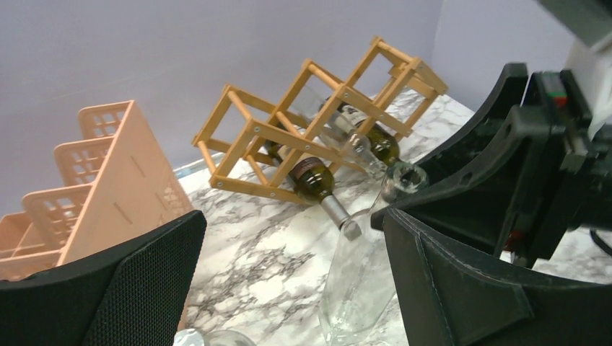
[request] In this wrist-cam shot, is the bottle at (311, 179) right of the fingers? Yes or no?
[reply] Yes.
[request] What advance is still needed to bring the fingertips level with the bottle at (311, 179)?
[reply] Around 264 millimeters.
